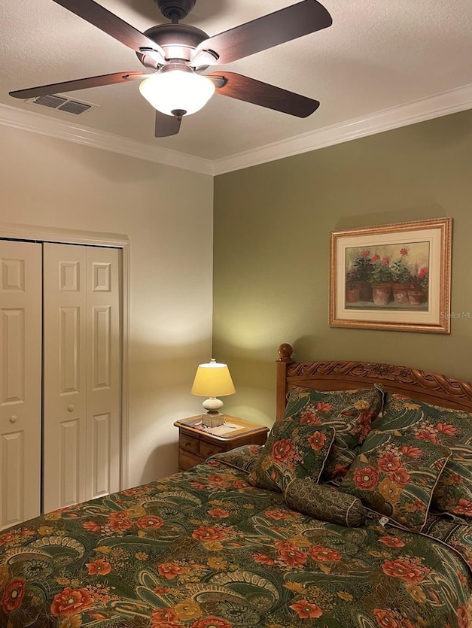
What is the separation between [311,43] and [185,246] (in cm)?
204

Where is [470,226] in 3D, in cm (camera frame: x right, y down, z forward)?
(124, -47, 263)

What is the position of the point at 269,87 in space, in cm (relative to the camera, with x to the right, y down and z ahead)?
(12, -84, 183)

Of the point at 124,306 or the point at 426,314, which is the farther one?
the point at 124,306

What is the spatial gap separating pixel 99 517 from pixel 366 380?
66.0 inches

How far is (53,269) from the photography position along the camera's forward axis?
3198 mm

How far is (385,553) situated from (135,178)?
2.88 metres

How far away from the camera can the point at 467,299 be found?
2636 mm

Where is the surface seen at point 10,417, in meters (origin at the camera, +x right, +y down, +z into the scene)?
(-1.38, 0.64, 3.05)

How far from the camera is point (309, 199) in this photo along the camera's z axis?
3.42 meters

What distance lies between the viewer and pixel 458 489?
6.96 feet

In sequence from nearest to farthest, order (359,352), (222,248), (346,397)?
(346,397) → (359,352) → (222,248)

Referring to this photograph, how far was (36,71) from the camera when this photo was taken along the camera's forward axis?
248 cm

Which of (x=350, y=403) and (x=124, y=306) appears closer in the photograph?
(x=350, y=403)

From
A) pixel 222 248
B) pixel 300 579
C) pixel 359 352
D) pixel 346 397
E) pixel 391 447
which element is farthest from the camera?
pixel 222 248

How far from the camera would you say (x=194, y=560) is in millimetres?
1812

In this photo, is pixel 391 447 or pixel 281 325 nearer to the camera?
pixel 391 447

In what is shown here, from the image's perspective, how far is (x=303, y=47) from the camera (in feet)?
7.19

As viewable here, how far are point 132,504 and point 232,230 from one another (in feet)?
7.65

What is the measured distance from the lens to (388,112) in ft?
9.57

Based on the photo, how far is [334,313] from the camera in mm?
3254

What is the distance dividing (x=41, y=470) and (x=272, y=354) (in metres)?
1.74

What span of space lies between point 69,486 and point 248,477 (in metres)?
1.44
